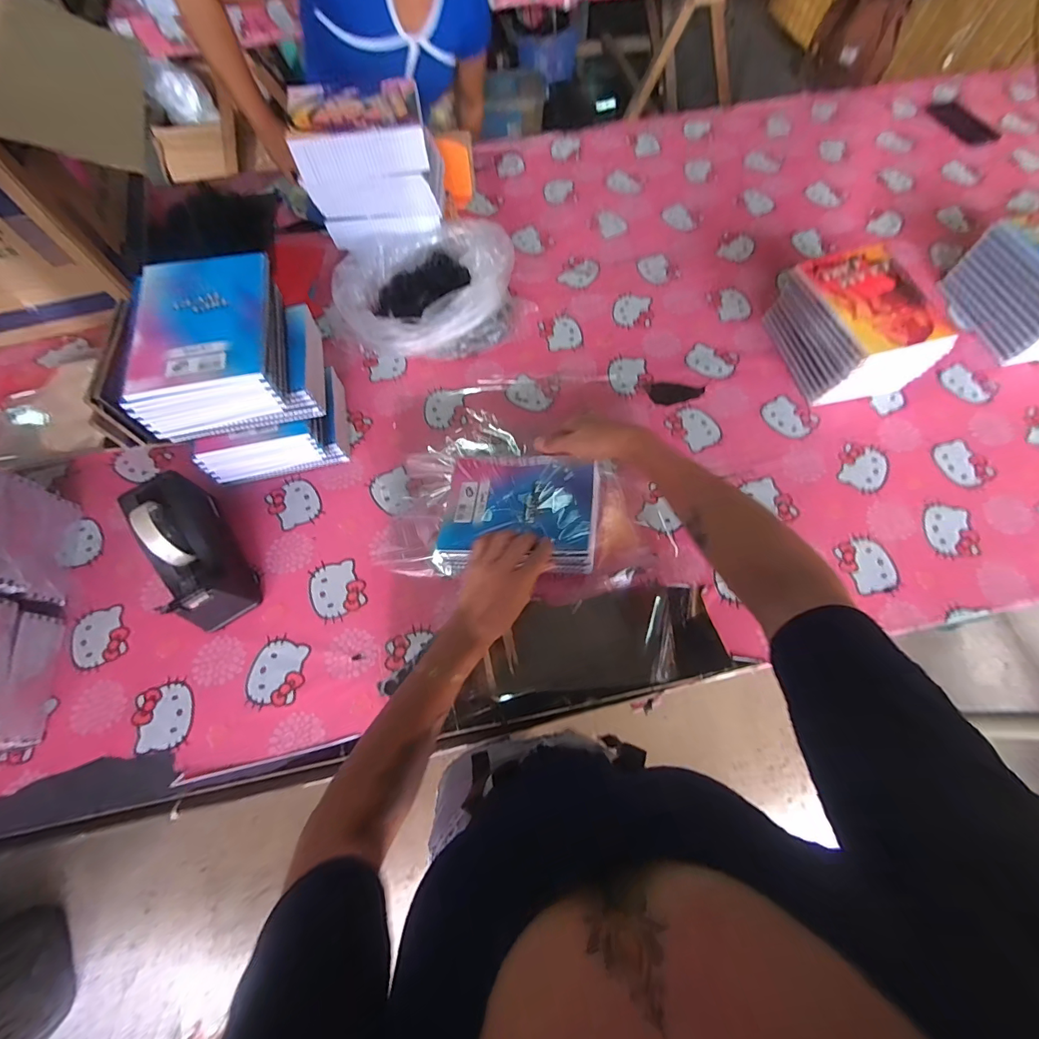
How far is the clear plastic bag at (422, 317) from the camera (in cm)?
75.4
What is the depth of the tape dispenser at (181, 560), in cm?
57.7
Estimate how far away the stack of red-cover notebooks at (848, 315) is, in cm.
70.5
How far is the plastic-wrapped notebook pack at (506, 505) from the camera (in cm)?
59.0
